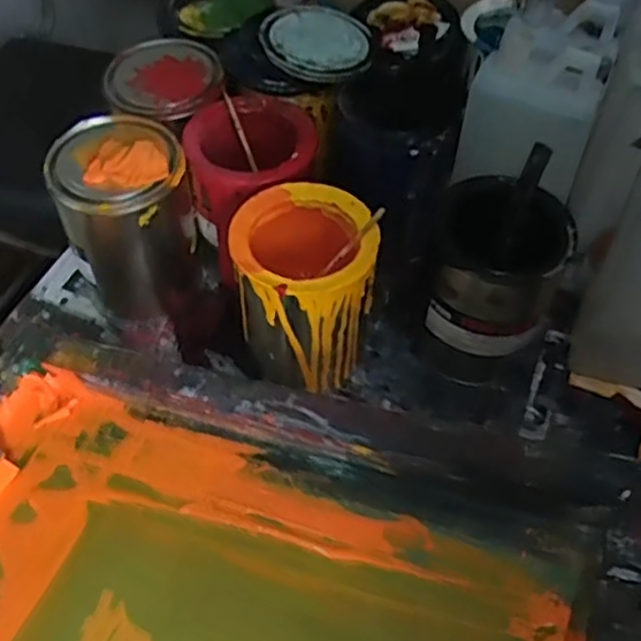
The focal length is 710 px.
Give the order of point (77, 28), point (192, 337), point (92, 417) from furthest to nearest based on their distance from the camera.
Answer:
point (77, 28), point (192, 337), point (92, 417)

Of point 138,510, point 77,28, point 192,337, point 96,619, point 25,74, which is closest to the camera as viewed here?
point 96,619

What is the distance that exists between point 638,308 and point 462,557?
0.874ft

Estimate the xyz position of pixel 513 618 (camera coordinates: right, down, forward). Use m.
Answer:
(0.099, 0.153, 0.367)

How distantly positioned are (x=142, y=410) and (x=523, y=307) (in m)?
0.293

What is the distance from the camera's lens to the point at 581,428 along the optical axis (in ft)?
1.924

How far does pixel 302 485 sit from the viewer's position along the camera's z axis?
45.7 cm

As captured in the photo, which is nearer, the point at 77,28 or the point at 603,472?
the point at 603,472

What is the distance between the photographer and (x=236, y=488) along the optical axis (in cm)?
46.8

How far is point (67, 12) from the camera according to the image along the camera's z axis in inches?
40.64

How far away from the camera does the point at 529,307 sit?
52.4 cm

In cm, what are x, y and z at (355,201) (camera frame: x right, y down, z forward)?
(2.6, -9.0, 54.2)

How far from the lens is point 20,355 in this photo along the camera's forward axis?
57.2 centimetres

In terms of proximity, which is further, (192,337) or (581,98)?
(192,337)

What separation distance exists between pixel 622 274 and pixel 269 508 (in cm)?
30.7

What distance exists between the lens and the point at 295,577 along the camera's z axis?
16.34 inches

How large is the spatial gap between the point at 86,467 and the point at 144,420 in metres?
0.052

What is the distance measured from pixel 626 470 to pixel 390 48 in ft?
1.400

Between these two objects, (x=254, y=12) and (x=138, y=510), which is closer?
(x=138, y=510)

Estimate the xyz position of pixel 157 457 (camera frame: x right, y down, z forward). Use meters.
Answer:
(-0.114, 0.096, 0.500)

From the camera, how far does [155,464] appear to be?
19.56 inches

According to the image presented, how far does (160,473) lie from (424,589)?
0.200m

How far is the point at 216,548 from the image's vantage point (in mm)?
438
